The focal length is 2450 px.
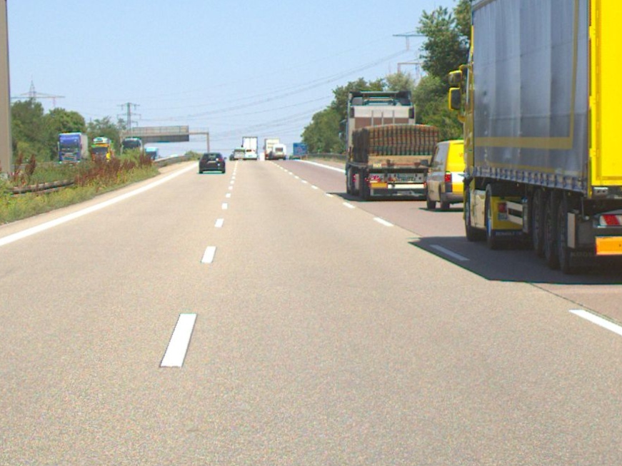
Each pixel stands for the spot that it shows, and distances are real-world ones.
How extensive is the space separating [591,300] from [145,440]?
42.1 ft

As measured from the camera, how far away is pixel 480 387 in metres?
16.2

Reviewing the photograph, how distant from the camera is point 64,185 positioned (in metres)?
71.8

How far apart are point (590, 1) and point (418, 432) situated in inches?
675

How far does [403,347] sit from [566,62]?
44.5 feet

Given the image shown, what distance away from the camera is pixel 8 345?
2007cm

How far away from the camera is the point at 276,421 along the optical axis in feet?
46.9

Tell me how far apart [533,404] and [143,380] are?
3032 millimetres

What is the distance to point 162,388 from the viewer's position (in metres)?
16.1

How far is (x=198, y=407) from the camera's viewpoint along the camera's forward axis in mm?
14913

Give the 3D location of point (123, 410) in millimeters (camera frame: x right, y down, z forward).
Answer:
(-1140, 1071, 14878)

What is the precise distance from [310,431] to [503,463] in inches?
73.3

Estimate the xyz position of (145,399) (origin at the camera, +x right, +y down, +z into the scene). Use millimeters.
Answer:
(-1044, 1041, 15436)

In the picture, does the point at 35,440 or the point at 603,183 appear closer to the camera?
the point at 35,440

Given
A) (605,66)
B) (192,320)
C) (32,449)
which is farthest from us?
(605,66)

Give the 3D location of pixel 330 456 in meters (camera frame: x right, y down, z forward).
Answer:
(0.10, 1.14, 12.56)

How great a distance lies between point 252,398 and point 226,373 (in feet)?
6.73

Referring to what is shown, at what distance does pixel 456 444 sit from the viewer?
1299cm

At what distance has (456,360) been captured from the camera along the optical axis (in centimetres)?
1837

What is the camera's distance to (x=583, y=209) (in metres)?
31.3

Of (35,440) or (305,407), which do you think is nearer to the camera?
(35,440)

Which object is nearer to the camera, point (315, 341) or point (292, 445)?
point (292, 445)

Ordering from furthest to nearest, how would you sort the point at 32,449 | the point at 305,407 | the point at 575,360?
the point at 575,360
the point at 305,407
the point at 32,449
